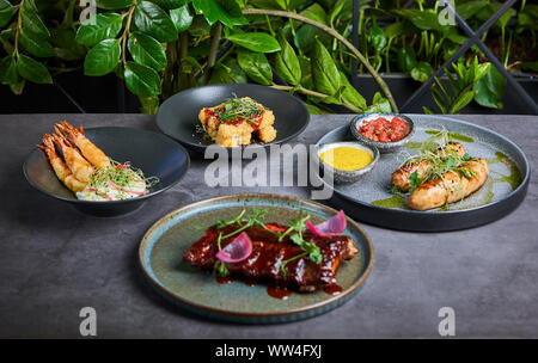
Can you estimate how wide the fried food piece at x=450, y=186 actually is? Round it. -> 0.04 metres
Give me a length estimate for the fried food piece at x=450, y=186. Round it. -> 0.11 metres
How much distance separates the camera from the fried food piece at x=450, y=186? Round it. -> 1.16 metres
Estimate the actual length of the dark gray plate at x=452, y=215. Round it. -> 0.26 metres
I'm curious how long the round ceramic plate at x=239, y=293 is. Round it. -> 0.26 metres
